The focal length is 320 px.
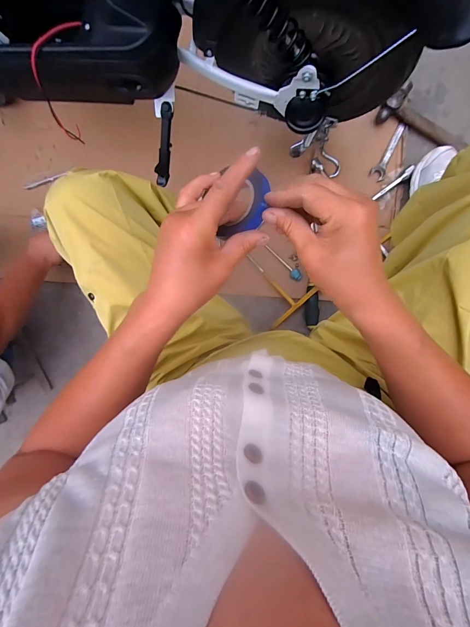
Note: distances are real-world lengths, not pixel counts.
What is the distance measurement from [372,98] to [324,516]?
725mm

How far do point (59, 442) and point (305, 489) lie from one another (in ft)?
0.80

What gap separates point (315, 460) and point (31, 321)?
102.4 cm

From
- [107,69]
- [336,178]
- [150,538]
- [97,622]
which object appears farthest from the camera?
[336,178]

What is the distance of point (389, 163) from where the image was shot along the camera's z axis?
0.80 meters

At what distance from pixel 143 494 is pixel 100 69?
0.67 metres

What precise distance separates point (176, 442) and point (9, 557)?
9.6cm

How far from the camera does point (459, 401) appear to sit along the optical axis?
11.31 inches

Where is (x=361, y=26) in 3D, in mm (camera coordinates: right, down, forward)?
(202, -457, 503)

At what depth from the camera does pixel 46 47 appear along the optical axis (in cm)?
54.5

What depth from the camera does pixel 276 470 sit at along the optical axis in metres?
0.19

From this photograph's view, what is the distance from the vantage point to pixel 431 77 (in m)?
0.78

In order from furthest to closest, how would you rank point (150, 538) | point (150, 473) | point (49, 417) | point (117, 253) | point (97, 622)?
point (117, 253) > point (49, 417) > point (150, 473) > point (150, 538) > point (97, 622)

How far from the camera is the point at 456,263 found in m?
0.35

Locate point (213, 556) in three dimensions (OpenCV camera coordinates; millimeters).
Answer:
(-10, 112, 145)

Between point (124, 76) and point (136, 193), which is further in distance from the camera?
point (124, 76)

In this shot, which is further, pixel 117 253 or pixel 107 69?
pixel 107 69

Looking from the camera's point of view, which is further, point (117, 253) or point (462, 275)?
point (117, 253)

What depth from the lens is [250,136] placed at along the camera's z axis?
88.0 centimetres

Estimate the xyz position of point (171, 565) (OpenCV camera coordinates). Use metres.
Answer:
(-0.029, 0.114, 0.143)

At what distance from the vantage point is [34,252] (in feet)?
2.62

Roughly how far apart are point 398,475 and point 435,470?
0.04m

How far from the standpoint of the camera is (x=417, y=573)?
0.483 feet
